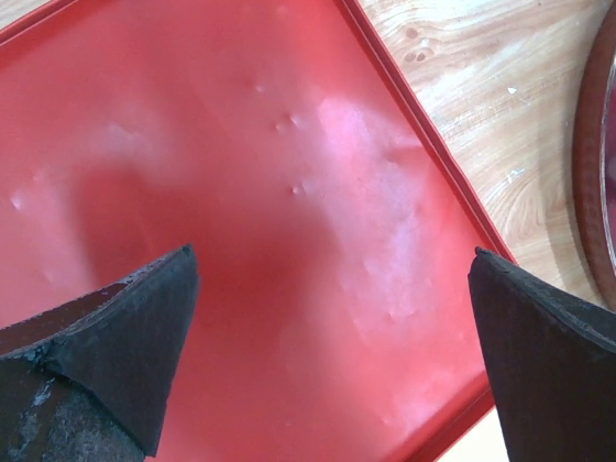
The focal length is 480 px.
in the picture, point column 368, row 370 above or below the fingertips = below
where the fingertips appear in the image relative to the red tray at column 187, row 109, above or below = below
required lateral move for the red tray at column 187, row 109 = left
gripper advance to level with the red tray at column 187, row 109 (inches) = 2.7
